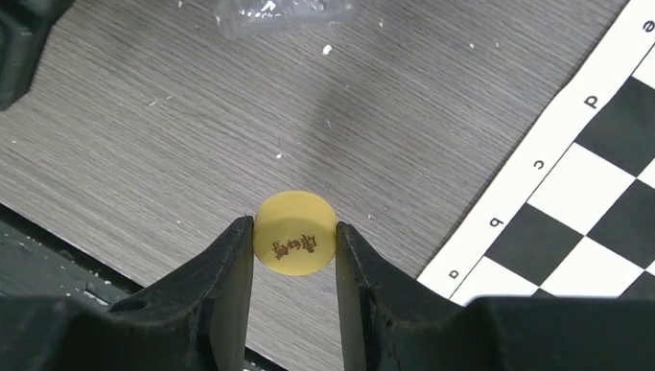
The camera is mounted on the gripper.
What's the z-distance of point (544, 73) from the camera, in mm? 205 millimeters
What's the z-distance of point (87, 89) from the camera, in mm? 231 millimeters
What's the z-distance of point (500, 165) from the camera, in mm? 221 millimeters
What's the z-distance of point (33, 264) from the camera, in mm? 273 millimeters
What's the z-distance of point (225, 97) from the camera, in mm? 224 millimeters
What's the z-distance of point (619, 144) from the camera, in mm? 211 millimeters
